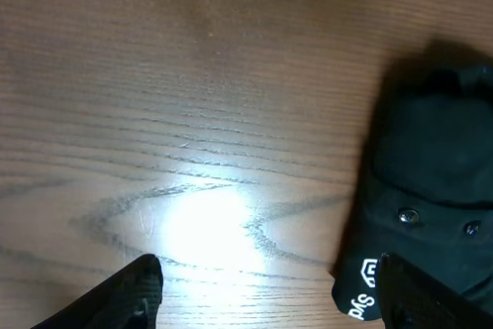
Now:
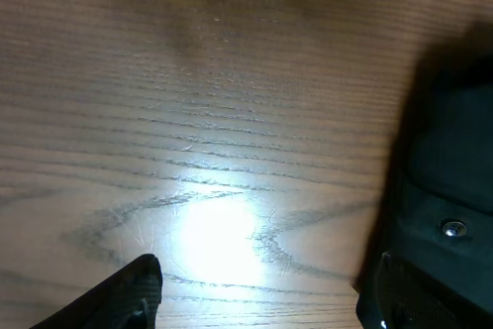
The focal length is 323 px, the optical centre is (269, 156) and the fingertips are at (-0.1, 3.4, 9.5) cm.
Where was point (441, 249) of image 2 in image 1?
[398, 233]
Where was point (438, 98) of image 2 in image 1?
[399, 105]
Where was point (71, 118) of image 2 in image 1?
[84, 117]
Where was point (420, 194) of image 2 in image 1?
[381, 187]
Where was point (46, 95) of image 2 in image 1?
[63, 97]
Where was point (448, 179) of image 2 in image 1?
[404, 174]
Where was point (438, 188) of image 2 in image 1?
[395, 181]
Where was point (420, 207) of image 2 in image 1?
[381, 198]
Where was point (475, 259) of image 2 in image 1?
[427, 242]
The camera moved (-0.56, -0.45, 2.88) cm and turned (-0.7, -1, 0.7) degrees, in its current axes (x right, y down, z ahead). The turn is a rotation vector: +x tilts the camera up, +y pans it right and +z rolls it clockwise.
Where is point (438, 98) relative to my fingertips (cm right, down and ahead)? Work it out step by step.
In image 1: (399, 105)
Lens distortion: small
Without the rotation = (399, 105) rotated by (0.7, 1, -0.7) degrees = (405, 99)
Disparity in x = 405 - 438 = -33 px
Pixels from centre = 405 - 269 = 136 px
Depth = (focal length · move right - pixels from centre · move ahead) / disparity = (323 · (-0.56) - 136 · 2.88) / (-33) = (-180.88 - 391.68) / (-33) = -572.56 / (-33) = 17.4 cm
Right of the camera = (x - centre x) · depth / focal length = (438 - 269) · 17.4 / 323 = 9.1 cm
Down from the camera = (y - centre y) · depth / focal length = (98 - 156) · 17.4 / 323 = -3.1 cm
From the fingertips = (right, down, depth) - fingertips = (9.1, -3.1, 17.4) - (-0.1, 3.4, 9.5) = (9.2, -6.5, 7.9) cm
Would the fingertips close on that exact spot? no
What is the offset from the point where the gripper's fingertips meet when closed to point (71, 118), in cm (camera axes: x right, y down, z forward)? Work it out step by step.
In image 1: (84, 117)
Lens distortion: small
Without the rotation = (84, 117) rotated by (0.7, 1, -0.7) degrees = (91, 116)
Disparity in x = 91 - 71 = 20 px
Pixels from centre = 91 - 269 = -178 px
Depth = (focal length · move right - pixels from centre · move ahead) / disparity = (323 · (-0.56) - (-178) · 2.88) / 20 = (-180.88 - (-512.64)) / 20 = 331.76 / 20 = 16.6 cm
Right of the camera = (x - centre x) · depth / focal length = (71 - 269) · 16.6 / 323 = -10.2 cm
Down from the camera = (y - centre y) · depth / focal length = (118 - 156) · 16.6 / 323 = -2.0 cm
From the fingertips = (right, down, depth) - fingertips = (-10.2, -2.0, 16.6) - (-0.1, 3.4, 9.5) = (-10.1, -5.4, 7.1) cm
Would the fingertips close on that exact spot? no
